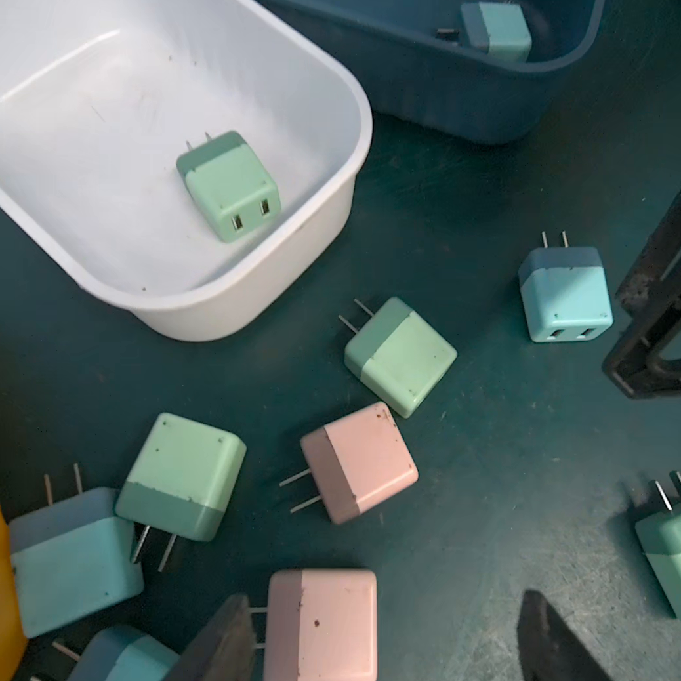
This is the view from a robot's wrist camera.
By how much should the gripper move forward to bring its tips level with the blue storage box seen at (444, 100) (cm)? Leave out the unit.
24.2
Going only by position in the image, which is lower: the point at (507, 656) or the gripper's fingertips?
The point at (507, 656)
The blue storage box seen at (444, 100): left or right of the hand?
right
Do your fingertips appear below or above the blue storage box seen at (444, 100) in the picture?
Below
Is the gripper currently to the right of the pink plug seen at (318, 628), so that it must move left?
Yes
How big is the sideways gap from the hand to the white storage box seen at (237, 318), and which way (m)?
0.073 to the left
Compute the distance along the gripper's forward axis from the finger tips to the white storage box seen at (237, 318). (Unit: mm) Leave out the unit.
138
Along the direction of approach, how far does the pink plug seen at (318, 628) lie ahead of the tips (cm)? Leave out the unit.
4.8
